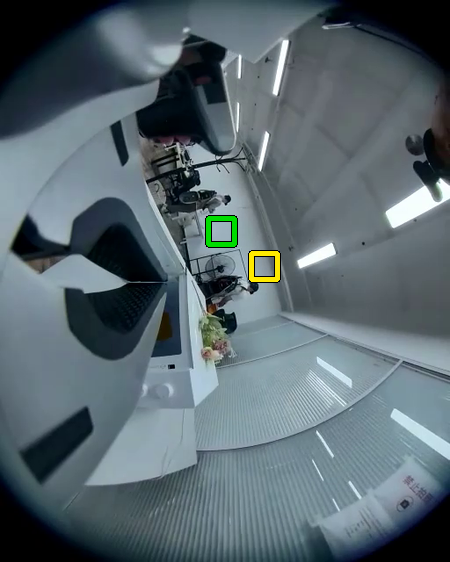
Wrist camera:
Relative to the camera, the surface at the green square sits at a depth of 14.9 feet.
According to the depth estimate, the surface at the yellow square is 14.4 feet from the camera.
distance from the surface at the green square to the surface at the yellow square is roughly 6.4 feet
